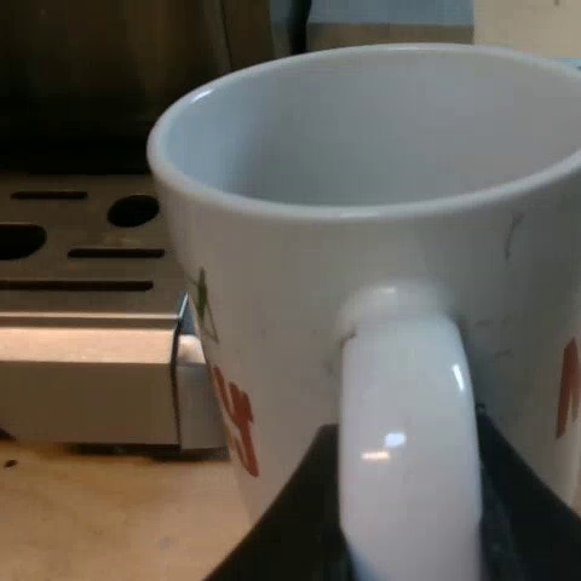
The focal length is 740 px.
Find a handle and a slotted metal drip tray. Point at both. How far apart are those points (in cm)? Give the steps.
Handle: pixel (402, 436), depth ≈ 8.5 cm
Slotted metal drip tray: pixel (76, 291), depth ≈ 25.4 cm
Offset across the image ≈ 11.0 cm
Depth offset = 25.4 - 8.5 = 16.9 cm
Straight-line distance = √(offset across the image² + depth offset²) = √(11.0² + 16.9²) = 20.2 cm
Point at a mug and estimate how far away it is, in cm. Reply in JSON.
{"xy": [391, 242], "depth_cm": 10.2}
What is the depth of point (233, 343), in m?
0.124
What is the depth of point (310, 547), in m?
0.072
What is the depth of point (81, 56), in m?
0.297
